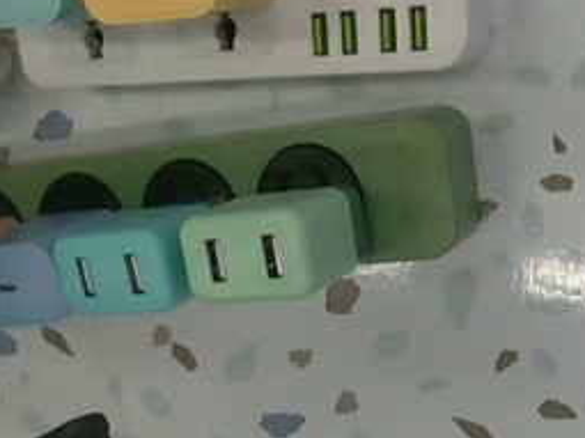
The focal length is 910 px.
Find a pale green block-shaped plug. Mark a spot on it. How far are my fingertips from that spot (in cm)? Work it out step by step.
Where the fingertips would meet: at (369, 434), depth ≈ 14.9 cm
Pale green block-shaped plug: at (271, 244), depth ≈ 24.9 cm
Ahead = object depth − fingertip depth = 24.9 − 14.9 = 10.0 cm
Right of the fingertips ≈ -2.8 cm
Down from the fingertips ≈ -4.0 cm
Distance = √(ahead² + right² + down²) = √(10.0² + (-2.8)² + (-4.0)²) = 11.1 cm
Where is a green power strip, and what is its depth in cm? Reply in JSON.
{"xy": [409, 157], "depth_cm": 27.7}
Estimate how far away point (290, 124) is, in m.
0.31
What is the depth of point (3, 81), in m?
0.35
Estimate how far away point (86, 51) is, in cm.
30.1
